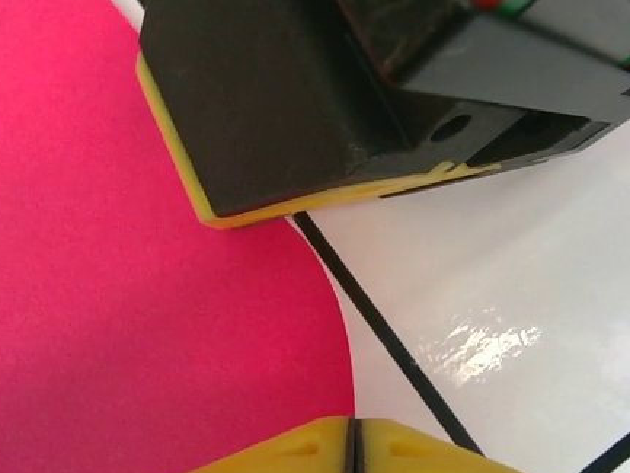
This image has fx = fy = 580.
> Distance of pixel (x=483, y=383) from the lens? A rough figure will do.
133 mm
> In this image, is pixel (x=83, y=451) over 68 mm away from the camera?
yes
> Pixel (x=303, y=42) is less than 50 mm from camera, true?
no
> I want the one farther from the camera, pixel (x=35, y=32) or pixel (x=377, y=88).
pixel (x=35, y=32)
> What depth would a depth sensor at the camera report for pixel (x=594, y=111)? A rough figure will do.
80 mm
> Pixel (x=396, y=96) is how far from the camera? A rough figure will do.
74 mm
